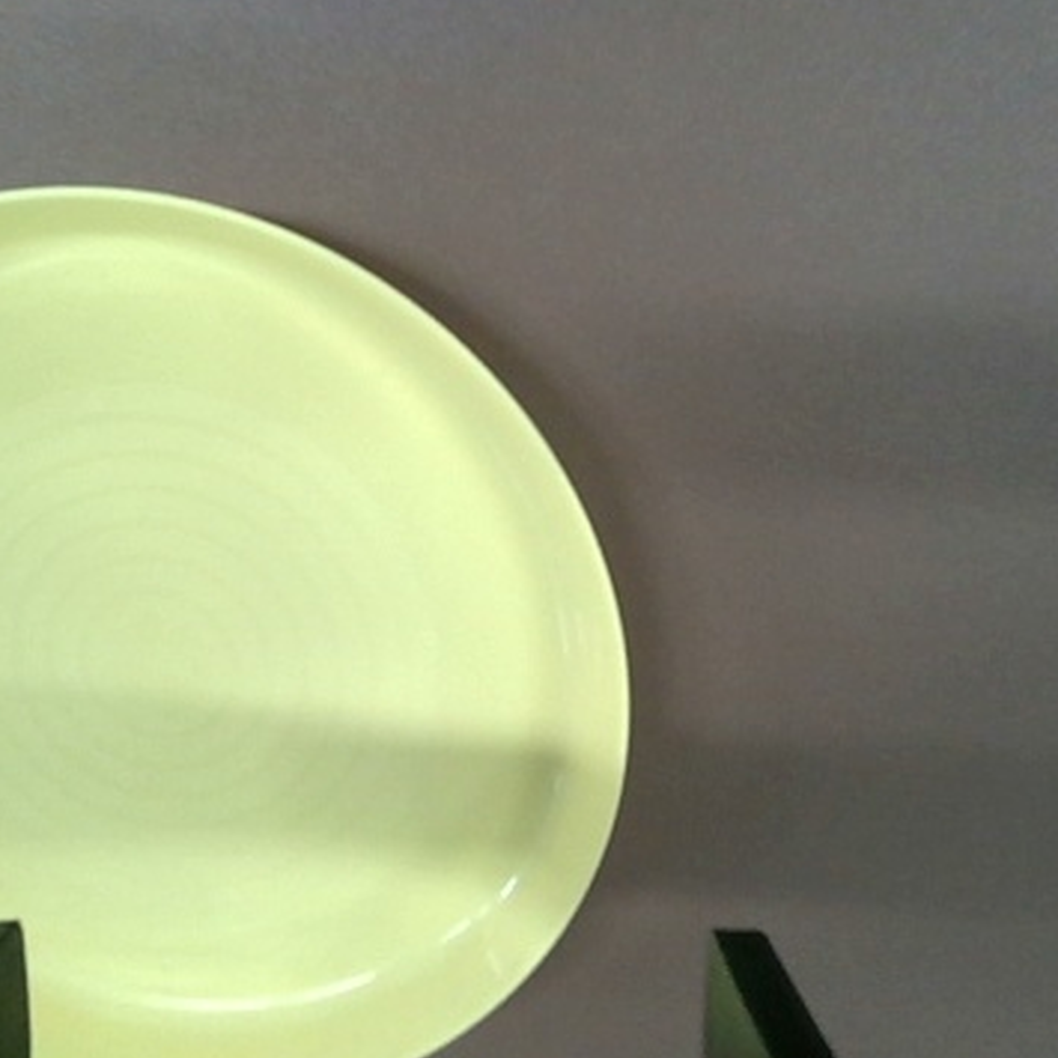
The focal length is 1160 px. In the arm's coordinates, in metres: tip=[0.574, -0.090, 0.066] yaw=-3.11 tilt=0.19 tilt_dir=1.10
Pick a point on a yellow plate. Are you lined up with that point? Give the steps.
Yellow plate: pixel (120, 585)
Going straight down, the gripper lands at: (425, 751)
Gap right in the image ≈ -0.059 m
Gap up in the image ≈ 0.033 m
Image right, in the arm's axes = (cos(yaw), sin(yaw)) = (cos(-3.11), sin(-3.11)) = (-1.000, -0.032)
Image up, in the arm's axes = (-sin(yaw), cos(yaw)) = (0.032, -1.000)
Move = gap right × image right + gap up × image up = -0.059 × (-1.000, -0.032) + 0.033 × (0.032, -1.000) = (0.060, -0.031) m
Target = tip + move = (0.574, -0.090) + (0.060, -0.031) = (0.634, -0.121) m
Distance to move = √(0.060² + (-0.031)²) = 0.068 m
Lined up (within 0.02 m)? 0.068 ≥ 0.02, so no
